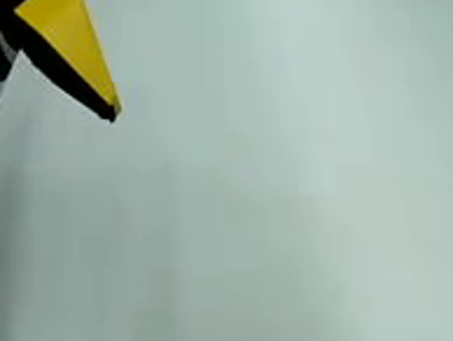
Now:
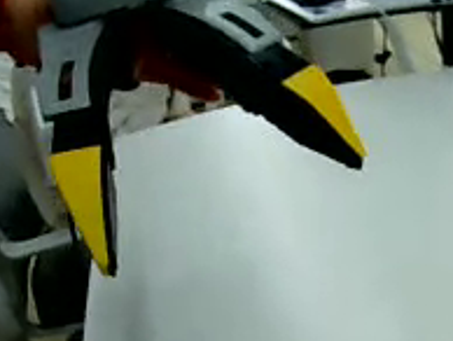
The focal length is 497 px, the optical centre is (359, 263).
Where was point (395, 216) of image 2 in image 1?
[323, 130]
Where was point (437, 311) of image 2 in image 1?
[324, 305]
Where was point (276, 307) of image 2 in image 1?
[130, 258]
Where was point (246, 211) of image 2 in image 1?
[144, 101]
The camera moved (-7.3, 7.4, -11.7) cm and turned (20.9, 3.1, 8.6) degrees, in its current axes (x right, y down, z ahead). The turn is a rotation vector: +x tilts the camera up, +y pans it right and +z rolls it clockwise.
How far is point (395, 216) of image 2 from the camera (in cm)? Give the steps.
In image 1: (323, 130)
Lens distortion: small
With the camera's turn undone = (323, 130) rotated by (-20.9, -3.1, -8.6) degrees = (291, 322)
Shift in y = 322 - 216 = 106 px
Pixels from centre = 322 - 263 = 59 px
Depth = (focal length × move down - pixels from centre × move ahead) / shift = (497 × 7.4 - 59 × (-11.7)) / 106 = (3677.8 - (-690.3)) / 106 = 4368.1 / 106 = 41.2 cm
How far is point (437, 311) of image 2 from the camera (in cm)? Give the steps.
In image 1: (324, 305)
Lens distortion: small
With the camera's turn undone = (324, 305) rotated by (-20.9, -3.1, -8.6) degrees = (314, 510)
Shift in y = 510 - 311 = 199 px
Pixels from centre = 510 - 263 = 247 px
Depth = (focal length × move down - pixels from centre × move ahead) / shift = (497 × 7.4 - 247 × (-11.7)) / 199 = (3677.8 - (-2889.9)) / 199 = 6567.7 / 199 = 33.0 cm
